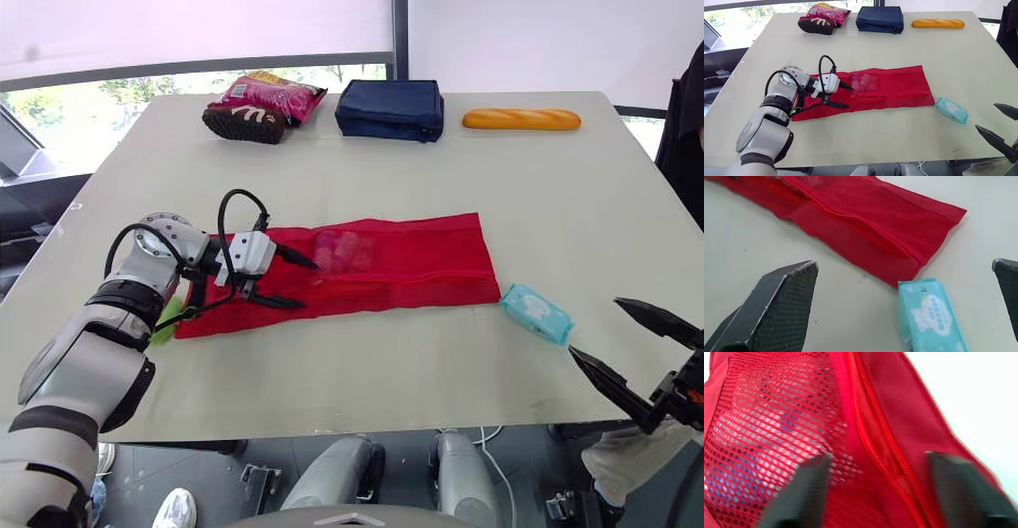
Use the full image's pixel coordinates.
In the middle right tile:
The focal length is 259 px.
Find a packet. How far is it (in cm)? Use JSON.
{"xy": [935, 334], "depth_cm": 20.4}
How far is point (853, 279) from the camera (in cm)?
26.2
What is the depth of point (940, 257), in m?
0.297
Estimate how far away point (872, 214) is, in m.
0.334
